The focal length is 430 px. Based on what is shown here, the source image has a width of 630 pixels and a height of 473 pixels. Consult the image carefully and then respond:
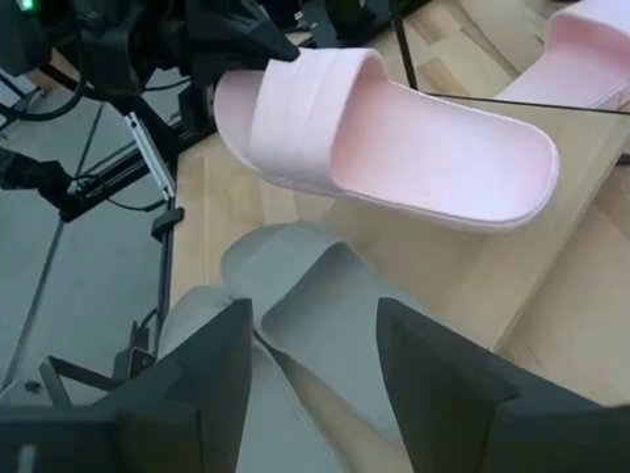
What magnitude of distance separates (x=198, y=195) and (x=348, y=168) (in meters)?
0.405

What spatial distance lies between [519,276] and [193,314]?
0.849ft

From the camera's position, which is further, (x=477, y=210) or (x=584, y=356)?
(x=584, y=356)

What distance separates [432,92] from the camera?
0.530 meters

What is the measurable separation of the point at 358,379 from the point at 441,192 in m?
0.135

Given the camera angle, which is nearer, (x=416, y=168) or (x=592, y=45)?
(x=416, y=168)

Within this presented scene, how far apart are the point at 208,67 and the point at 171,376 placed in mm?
307

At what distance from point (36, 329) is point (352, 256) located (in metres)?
2.557

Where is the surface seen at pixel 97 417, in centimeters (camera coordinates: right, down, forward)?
(-1.8, 1.5, 3.3)

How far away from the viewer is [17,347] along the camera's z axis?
224.3 cm

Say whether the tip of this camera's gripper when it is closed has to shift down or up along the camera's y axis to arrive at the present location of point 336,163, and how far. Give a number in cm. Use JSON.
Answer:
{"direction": "up", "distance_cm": 6.9}

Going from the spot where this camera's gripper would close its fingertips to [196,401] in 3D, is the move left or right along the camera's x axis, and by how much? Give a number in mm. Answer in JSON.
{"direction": "left", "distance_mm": 18}

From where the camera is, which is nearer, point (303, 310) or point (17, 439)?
point (17, 439)

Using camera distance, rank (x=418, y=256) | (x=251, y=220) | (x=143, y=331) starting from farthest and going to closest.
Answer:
(x=251, y=220), (x=143, y=331), (x=418, y=256)

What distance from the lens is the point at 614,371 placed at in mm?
292

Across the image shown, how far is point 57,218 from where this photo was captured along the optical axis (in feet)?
9.750

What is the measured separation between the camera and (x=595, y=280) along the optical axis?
328 millimetres

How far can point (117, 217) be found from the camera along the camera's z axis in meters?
2.519

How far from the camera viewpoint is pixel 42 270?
261.4 cm

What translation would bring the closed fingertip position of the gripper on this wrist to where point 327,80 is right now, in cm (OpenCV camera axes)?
(0.6, -12.0, 16.7)

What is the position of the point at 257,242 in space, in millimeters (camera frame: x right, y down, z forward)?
(-51, 5, 374)

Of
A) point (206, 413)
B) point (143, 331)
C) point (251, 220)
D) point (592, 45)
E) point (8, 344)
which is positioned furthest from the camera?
point (8, 344)

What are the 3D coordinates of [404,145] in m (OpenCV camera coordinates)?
(0.060, -0.061, 0.292)

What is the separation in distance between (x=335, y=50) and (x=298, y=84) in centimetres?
3.5

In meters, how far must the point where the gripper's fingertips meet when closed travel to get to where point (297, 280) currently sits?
0.201

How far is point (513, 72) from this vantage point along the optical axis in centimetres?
48.5

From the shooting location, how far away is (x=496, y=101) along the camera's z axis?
1.349 ft
